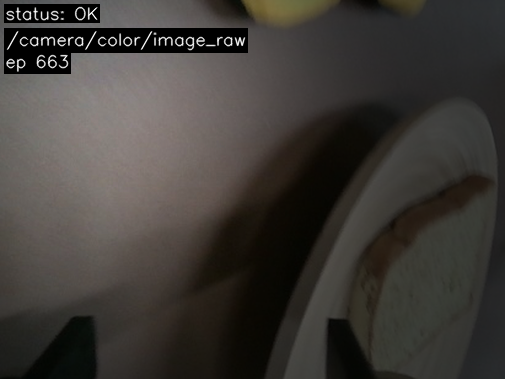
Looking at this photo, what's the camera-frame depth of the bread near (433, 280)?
approximately 30.1 cm
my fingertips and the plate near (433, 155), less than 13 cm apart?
no
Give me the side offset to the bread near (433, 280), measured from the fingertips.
right: 13.3 cm
